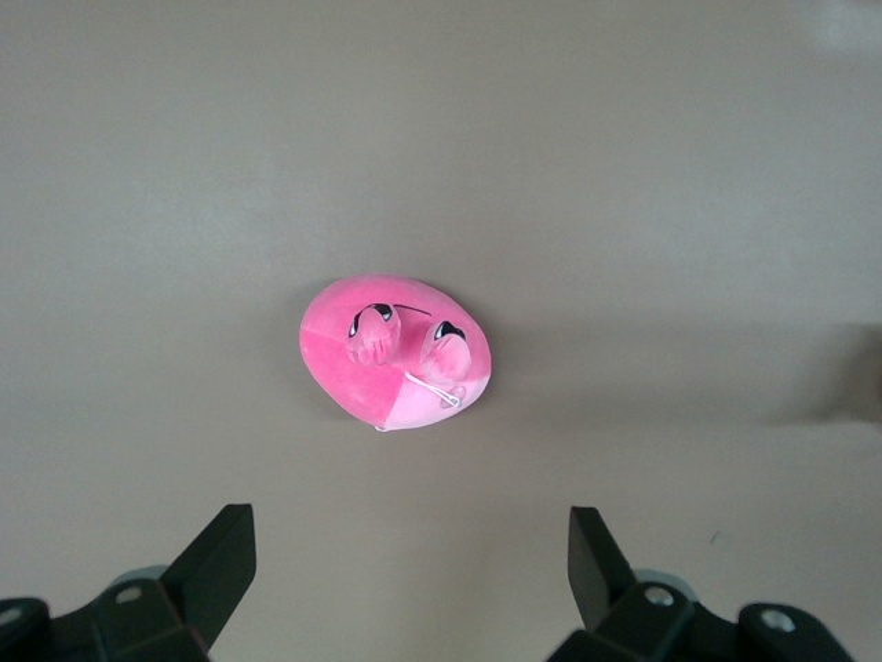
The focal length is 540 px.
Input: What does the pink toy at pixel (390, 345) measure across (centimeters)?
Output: 17.9 centimeters.
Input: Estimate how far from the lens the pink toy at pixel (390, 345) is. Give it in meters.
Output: 0.458 meters.
